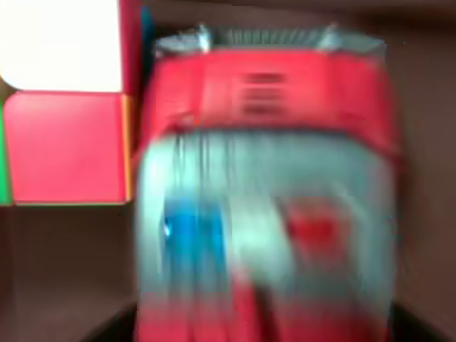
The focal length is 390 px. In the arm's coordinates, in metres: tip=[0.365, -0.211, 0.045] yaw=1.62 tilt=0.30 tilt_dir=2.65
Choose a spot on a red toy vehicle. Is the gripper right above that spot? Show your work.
Red toy vehicle: at (264, 206)
Spot straight below the gripper: (246, 244)
Offset right in the picture ≈ -0.003 m
Offset up in the picture ≈ 0.034 m
Picture right, in the arm's axes = (cos(yaw), sin(yaw)) = (cos(1.62), sin(1.62)) = (-0.049, 0.999)
Picture up, in the arm's axes = (-sin(yaw), cos(yaw)) = (-0.999, -0.049)
Move = offset right × picture right + offset up × picture up = -0.003 × (-0.049, 0.999) + 0.034 × (-0.999, -0.049) = (-0.034, -0.005) m
New position = tip + move = (0.365, -0.211) + (-0.034, -0.005) = (0.331, -0.216) m
Length of the move = √((-0.034)² + (-0.005)²) = 0.034 m
Lined up (within 0.02 m)? 0.034 ≥ 0.02, so no
